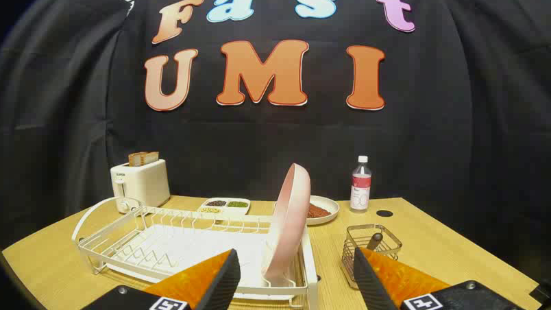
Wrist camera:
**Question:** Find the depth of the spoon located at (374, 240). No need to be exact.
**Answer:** 32 centimeters

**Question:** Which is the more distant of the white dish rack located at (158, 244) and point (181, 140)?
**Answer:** Point (181, 140)

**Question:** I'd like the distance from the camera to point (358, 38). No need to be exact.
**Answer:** 74 centimeters

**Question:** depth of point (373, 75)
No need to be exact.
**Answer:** 75 centimeters

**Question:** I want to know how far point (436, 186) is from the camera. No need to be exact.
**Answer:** 76 centimeters

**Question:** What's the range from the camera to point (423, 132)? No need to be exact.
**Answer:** 75 centimeters

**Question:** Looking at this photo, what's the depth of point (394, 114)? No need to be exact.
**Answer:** 77 centimeters

